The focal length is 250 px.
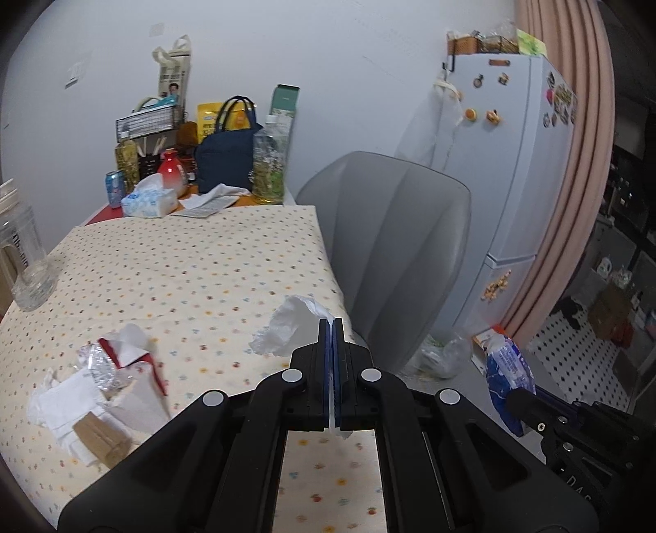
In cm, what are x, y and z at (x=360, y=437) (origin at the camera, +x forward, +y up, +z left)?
(18.8, -16.0, -3.0)

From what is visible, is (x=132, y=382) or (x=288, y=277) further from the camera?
(x=288, y=277)

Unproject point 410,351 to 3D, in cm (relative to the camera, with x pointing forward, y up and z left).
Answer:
(49.5, -19.0, -17.7)

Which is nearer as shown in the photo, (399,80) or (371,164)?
(371,164)

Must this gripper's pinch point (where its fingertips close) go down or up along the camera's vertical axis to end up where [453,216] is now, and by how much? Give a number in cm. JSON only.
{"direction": "up", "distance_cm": 12.7}

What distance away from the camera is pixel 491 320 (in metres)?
1.132

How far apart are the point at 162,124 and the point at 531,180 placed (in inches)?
53.28

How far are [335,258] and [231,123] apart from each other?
0.551 metres

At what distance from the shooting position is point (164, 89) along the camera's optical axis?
0.624m

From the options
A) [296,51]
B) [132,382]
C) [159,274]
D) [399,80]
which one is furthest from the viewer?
[399,80]

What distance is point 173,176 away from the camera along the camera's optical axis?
587 mm

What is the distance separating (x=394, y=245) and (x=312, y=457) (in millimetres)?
492

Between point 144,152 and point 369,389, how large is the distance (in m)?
1.009

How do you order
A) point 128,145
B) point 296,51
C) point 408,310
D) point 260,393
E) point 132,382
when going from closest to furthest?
point 260,393, point 132,382, point 408,310, point 128,145, point 296,51

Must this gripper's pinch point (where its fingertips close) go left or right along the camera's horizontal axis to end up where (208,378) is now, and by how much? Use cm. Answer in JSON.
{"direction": "left", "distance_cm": 12.2}

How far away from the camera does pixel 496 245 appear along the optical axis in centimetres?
83.3

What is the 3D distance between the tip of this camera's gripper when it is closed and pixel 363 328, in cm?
57.0

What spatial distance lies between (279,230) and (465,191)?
40.5 cm

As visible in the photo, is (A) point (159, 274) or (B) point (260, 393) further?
(A) point (159, 274)

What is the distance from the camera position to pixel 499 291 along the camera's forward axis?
38.89 inches

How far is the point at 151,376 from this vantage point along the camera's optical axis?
7.22 inches

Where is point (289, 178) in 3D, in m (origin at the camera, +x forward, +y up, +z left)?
(1.033, 0.358, 0.164)

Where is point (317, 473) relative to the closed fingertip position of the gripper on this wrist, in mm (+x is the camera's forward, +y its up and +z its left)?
(24, -141, 8)

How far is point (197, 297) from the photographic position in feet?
1.040

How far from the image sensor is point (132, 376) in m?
0.171

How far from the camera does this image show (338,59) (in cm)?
79.2

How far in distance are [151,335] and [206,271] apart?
0.483ft
